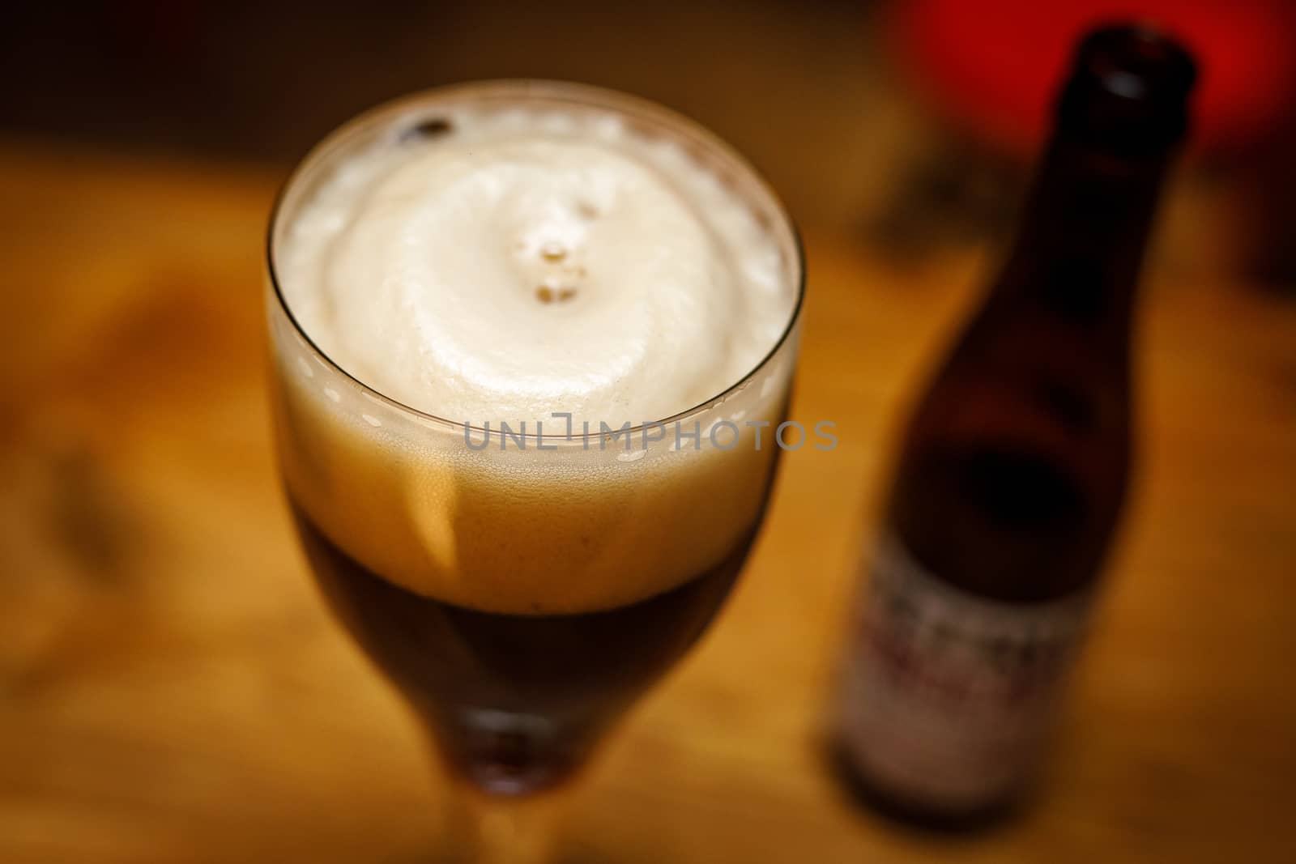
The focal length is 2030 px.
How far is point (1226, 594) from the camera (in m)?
0.452
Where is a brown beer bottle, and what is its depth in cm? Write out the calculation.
Position in the image: (1016, 466)
Opposite edges: (913, 816), (1146, 32)
Size in the image = √((1146 − 913)² + (816 − 32)²) = 818 px
Actual size ≈ 16.6 cm
Distance from the camera = focal length × actual size ÷ size in the image = 2030 × 16.6 ÷ 818 = 41.2 cm
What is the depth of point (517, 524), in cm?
28.9
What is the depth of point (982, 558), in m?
0.414
